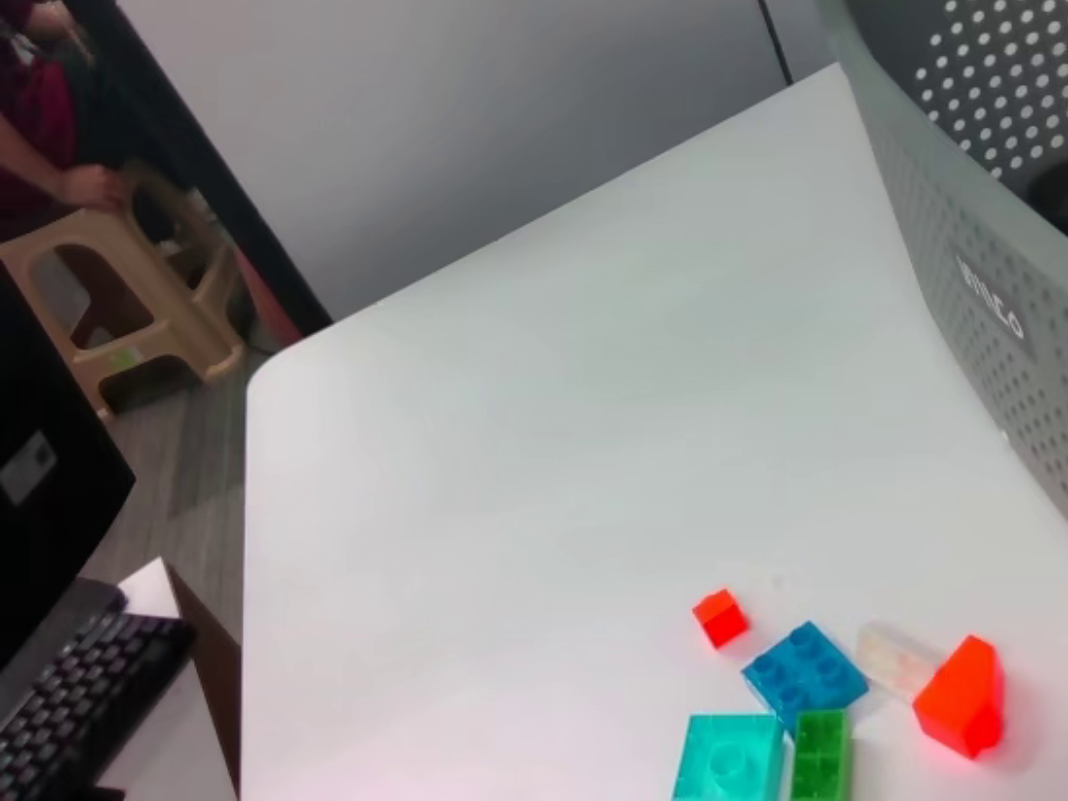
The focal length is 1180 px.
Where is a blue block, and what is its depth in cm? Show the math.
Location: (802, 673)
Edges: (770, 709), (839, 651)
Apparent size = √((839 - 770)² + (709 - 651)²) = 90 px
Actual size ≈ 3.0 cm
Depth = focal length × actual size / apparent size = 1180 × 3.0 / 90 = 39.3 cm
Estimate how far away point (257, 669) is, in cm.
53.9
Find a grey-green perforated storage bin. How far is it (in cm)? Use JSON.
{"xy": [1000, 67], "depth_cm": 51.5}
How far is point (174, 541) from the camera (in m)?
2.159
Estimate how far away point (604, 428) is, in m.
0.570
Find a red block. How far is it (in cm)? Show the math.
Location: (958, 708)
Edges: (939, 741), (998, 666)
Apparent size = √((998 - 939)² + (741 - 666)²) = 95 px
Actual size ≈ 2.9 cm
Depth = focal length × actual size / apparent size = 1180 × 2.9 / 95 = 36.0 cm
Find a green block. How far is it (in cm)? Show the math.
Location: (823, 731)
Edges: (794, 755), (851, 755)
Apparent size = 851 - 794 = 57 px
Actual size ≈ 1.7 cm
Depth = focal length × actual size / apparent size = 1180 × 1.7 / 57 = 35.2 cm
